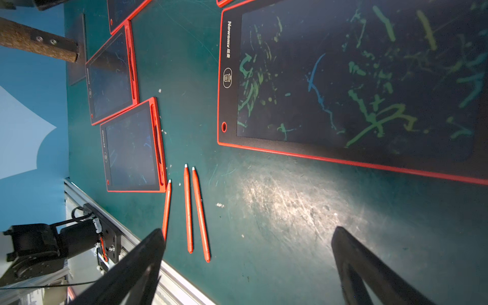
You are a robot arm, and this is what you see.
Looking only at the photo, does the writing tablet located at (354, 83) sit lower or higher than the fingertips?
higher

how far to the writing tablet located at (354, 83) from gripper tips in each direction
right 8.5 cm, up 6.7 cm and forward 7.7 cm

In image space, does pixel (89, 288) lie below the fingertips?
yes

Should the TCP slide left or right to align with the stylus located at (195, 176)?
left

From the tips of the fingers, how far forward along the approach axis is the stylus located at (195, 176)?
12.7 cm

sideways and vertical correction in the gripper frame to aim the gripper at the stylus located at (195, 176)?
left 6.8 cm and down 5.5 cm

